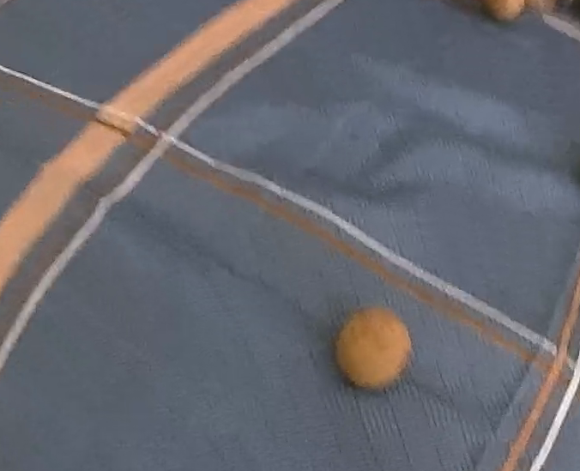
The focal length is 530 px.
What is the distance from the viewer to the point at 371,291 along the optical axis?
0.197m

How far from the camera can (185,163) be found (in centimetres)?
23.1

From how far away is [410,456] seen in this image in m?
0.165

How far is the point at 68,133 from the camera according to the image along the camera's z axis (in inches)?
9.68

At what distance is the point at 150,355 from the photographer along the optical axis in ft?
0.613

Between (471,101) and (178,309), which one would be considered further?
(471,101)

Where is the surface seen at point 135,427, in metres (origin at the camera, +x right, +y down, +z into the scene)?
(-0.057, 0.063, 0.174)

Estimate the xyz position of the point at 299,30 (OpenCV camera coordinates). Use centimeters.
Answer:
(-0.1, -11.4, 28.0)

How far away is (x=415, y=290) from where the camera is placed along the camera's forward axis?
0.647 feet

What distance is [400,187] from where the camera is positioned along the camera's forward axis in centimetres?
22.2

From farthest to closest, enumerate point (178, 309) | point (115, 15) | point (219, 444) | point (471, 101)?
point (115, 15), point (471, 101), point (178, 309), point (219, 444)

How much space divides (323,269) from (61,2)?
275 millimetres

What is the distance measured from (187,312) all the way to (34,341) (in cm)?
6.5

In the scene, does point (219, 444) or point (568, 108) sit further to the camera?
point (568, 108)

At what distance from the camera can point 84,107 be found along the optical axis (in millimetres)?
255

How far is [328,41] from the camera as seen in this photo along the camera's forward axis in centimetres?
27.4

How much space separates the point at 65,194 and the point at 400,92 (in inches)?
6.36

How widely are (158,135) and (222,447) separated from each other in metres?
0.142

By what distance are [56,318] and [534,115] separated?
0.239m

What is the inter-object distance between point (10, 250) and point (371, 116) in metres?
0.172

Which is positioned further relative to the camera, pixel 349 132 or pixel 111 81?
pixel 111 81

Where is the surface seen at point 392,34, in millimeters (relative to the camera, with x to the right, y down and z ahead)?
(49, -114, 278)

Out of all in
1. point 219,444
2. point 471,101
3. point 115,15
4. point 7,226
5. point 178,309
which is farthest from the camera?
point 115,15
